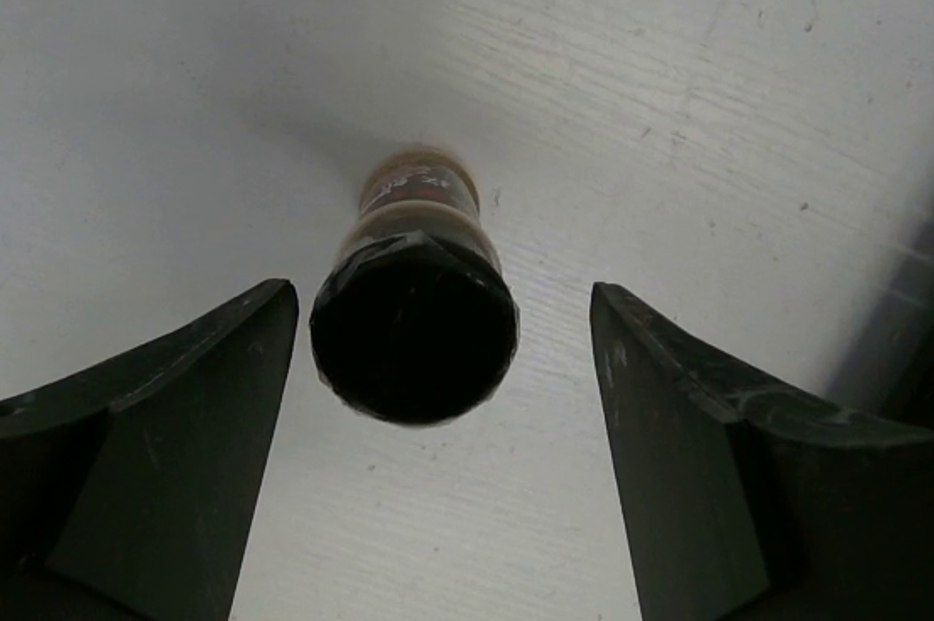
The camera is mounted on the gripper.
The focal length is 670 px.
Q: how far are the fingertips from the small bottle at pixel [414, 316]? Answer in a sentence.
The small bottle at pixel [414, 316] lies roughly 2.2 cm from the fingertips.

